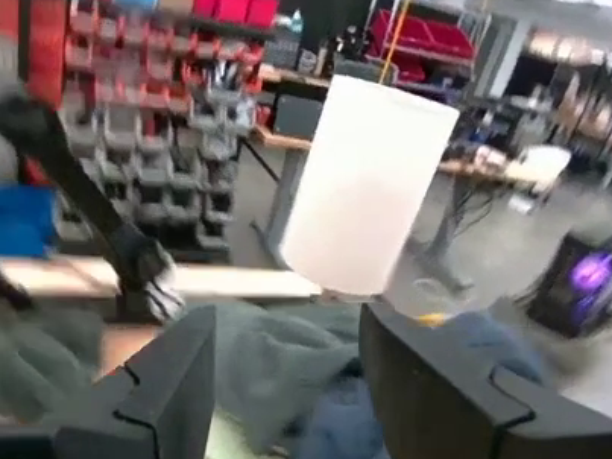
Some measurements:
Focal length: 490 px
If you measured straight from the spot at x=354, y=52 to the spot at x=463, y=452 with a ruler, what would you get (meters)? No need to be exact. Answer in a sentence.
I get 5.6 metres.

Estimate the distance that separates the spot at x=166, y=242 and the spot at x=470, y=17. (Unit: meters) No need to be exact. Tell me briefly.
Straight line: 4.8 metres.

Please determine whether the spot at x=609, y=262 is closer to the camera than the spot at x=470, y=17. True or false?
True

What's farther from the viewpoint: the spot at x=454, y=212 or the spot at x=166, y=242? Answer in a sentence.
The spot at x=454, y=212 lies farther out.

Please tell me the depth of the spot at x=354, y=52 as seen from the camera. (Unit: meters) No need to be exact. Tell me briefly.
5.4 metres from the camera.

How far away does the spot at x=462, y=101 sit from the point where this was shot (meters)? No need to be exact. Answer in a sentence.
It's about 5.8 metres away.

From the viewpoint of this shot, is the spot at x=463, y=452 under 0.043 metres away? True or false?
False

